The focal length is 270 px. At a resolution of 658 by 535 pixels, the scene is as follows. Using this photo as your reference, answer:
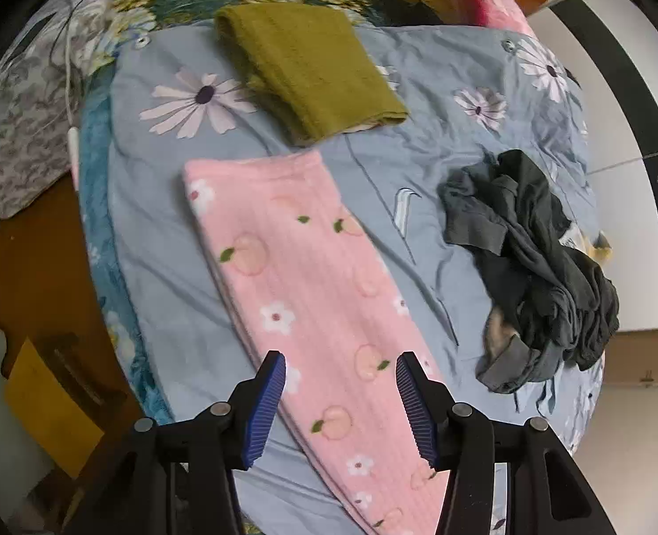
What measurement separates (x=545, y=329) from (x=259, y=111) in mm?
545

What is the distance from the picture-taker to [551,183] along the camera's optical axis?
1.732 ft

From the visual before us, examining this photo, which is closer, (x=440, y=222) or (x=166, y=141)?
(x=166, y=141)

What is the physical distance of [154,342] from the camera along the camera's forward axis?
0.22 meters

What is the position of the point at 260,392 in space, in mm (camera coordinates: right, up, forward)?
(-24, -43, 84)

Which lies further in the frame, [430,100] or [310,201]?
[430,100]

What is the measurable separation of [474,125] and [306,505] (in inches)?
28.60

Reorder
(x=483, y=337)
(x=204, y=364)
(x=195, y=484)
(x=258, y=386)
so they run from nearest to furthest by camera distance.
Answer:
(x=195, y=484)
(x=258, y=386)
(x=204, y=364)
(x=483, y=337)

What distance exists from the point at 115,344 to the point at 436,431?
30.5cm

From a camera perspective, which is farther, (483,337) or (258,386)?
(483,337)

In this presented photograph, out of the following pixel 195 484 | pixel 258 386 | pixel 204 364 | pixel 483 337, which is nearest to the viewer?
pixel 195 484

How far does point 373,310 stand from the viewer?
0.32 metres

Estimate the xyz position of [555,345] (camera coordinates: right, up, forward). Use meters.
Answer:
(0.389, -0.130, 0.332)

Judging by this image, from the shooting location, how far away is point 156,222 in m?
0.24

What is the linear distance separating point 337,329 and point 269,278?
3.72 inches

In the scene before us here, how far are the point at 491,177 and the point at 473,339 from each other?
29.9 centimetres

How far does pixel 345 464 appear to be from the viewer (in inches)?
10.22

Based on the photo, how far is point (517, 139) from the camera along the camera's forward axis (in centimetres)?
51.4

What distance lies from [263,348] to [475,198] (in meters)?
0.40

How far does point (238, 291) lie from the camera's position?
25.2 centimetres

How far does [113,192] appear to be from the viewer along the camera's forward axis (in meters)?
0.22

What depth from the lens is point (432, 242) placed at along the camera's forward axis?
384mm

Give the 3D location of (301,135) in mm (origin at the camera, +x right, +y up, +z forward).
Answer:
(-32, 154, 290)
